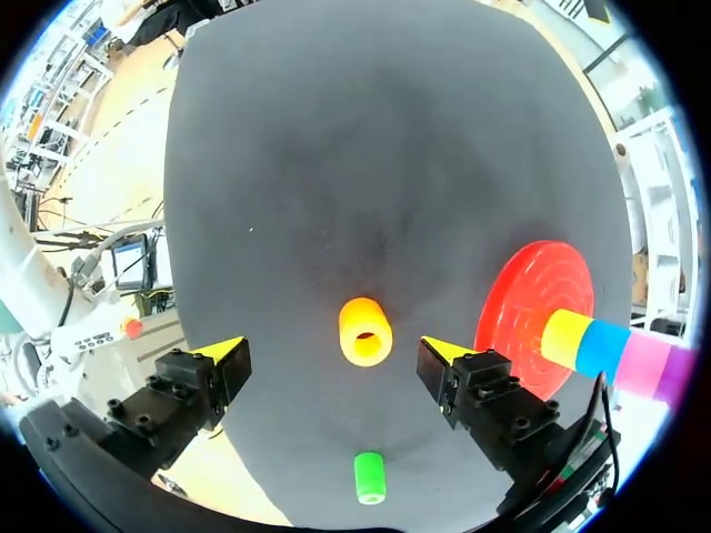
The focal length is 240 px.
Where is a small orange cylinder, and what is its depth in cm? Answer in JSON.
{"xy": [367, 330], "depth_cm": 11.1}
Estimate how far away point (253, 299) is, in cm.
16.8
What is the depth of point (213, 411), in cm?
6.3
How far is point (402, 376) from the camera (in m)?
0.163
